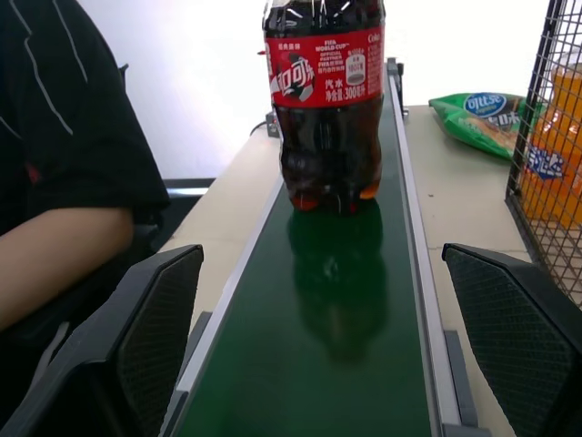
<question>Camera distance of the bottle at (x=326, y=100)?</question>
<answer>Approximately 7 inches.</answer>
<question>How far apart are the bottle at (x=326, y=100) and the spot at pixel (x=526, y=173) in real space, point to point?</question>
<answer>Approximately 9 inches.</answer>
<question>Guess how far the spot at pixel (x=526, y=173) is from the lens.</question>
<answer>Approximately 12 inches.</answer>
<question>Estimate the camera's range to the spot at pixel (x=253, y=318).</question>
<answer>Approximately 6 inches.</answer>
